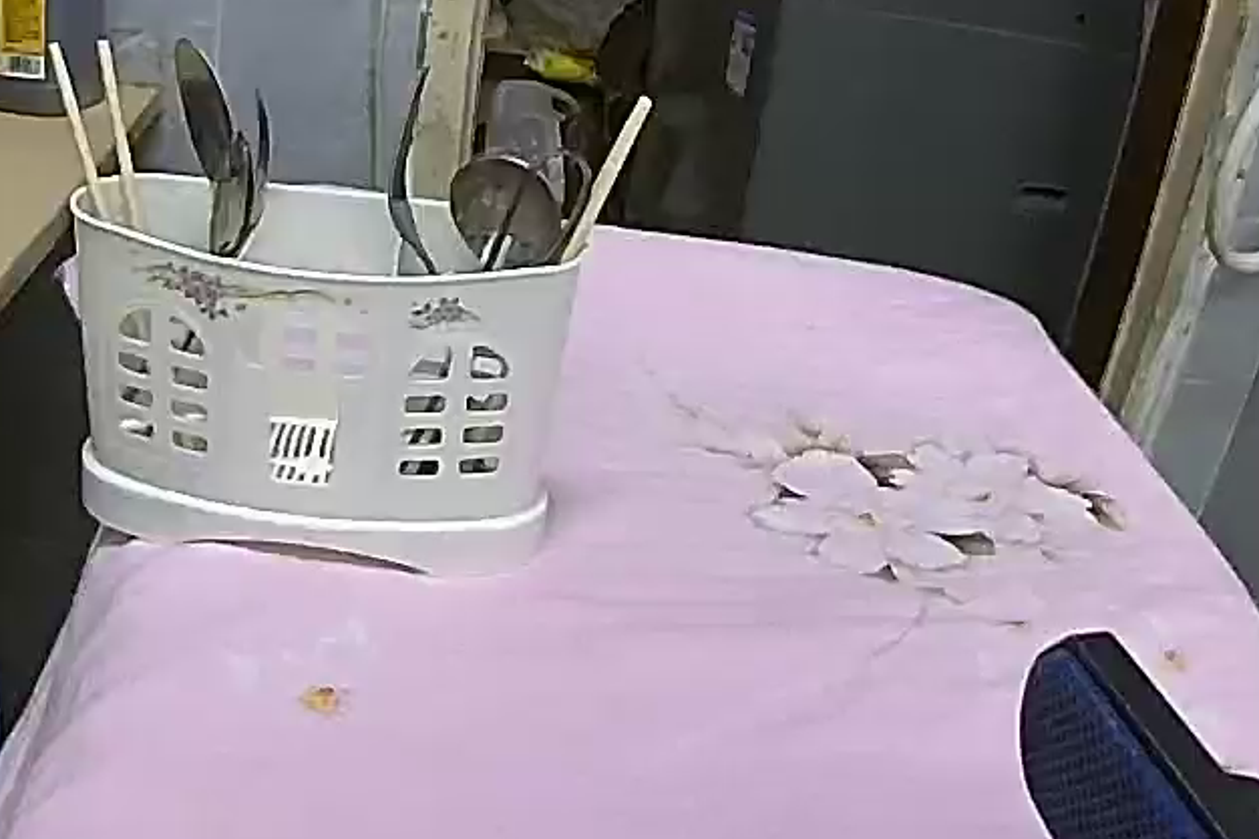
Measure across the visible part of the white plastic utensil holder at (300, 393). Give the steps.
Physical span ≈ 17.4 cm
Opposite edges: (85, 342), (552, 399)
Apparent span = √((552 - 85)² + (399 - 342)²) = 470 px
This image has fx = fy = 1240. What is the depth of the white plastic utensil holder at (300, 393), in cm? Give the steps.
Distance = focal length × physical span / apparent span = 1240 × 17.4 / 470 = 45.9 cm
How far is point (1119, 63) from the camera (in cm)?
138.4
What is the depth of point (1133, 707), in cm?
9.0
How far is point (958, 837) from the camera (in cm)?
35.1
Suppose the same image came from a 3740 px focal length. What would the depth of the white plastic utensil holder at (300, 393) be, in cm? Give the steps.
Distance = focal length × physical span / apparent span = 3740 × 17.4 / 470 = 138.5 cm
